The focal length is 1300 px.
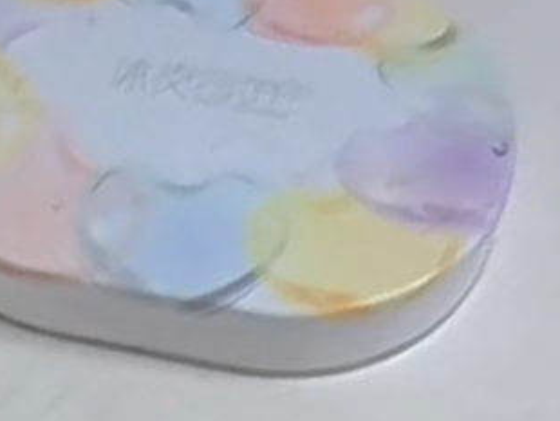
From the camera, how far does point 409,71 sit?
74.4 centimetres

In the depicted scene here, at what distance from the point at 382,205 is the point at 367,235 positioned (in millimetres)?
21

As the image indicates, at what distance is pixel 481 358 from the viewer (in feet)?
2.33

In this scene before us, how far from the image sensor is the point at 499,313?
2.379 ft

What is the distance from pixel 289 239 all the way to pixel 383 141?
85mm

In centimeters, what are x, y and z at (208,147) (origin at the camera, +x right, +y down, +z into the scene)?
(-3.9, -3.5, 71.4)

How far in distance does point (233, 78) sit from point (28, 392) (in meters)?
0.21

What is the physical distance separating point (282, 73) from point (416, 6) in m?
0.10

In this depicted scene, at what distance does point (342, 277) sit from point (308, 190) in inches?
2.25

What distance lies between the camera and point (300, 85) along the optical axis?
73.9 centimetres

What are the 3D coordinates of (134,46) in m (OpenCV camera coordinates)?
(-0.084, -0.095, 0.751)

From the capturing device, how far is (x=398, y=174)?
0.71 metres

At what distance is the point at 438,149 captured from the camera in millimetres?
716

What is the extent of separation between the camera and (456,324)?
72.0 cm

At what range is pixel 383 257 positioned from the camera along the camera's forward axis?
2.231 ft

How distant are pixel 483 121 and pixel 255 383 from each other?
7.52 inches

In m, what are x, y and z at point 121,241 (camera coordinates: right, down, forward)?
(-0.082, 0.016, 0.675)

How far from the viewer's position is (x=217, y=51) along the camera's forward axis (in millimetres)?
751
